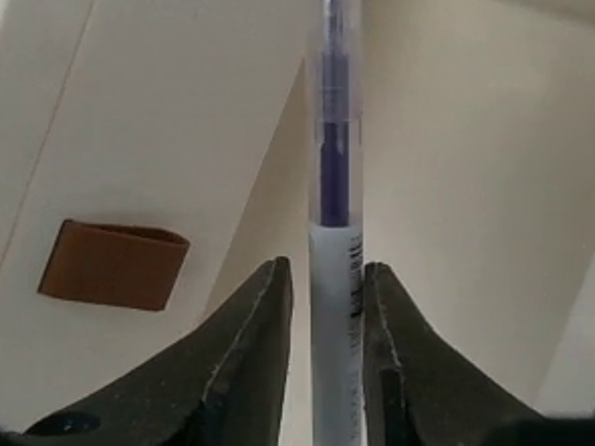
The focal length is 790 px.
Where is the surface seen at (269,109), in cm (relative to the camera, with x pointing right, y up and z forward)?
(-0.8, 3.4, 23.7)

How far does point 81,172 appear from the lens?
19.6 centimetres

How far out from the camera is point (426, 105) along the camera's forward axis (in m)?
0.289

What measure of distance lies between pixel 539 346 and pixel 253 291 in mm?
165

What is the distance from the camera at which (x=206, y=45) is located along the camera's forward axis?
0.686 ft

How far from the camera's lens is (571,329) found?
0.623ft

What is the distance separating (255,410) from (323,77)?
0.071 meters

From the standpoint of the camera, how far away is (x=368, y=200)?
301mm

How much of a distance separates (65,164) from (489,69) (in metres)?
0.154

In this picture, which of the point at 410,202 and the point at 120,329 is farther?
the point at 410,202

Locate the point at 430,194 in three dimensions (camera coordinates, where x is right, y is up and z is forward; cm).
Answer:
(4.9, 1.0, 28.7)

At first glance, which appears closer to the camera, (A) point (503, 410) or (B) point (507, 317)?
(A) point (503, 410)

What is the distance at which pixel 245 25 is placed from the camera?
0.216m

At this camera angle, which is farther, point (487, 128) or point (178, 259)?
point (487, 128)

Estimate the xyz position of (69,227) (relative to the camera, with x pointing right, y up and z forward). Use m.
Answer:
(-0.055, -0.001, 0.197)

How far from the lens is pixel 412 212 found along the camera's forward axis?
0.291m

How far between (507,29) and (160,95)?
132 mm

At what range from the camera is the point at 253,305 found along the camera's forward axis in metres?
0.119

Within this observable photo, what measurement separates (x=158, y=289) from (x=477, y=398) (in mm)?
148

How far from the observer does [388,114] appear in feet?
0.976

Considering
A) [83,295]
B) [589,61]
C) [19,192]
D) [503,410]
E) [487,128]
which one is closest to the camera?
[503,410]

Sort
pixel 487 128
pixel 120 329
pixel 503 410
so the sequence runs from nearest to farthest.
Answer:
1. pixel 503 410
2. pixel 120 329
3. pixel 487 128

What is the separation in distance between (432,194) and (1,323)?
0.154 meters
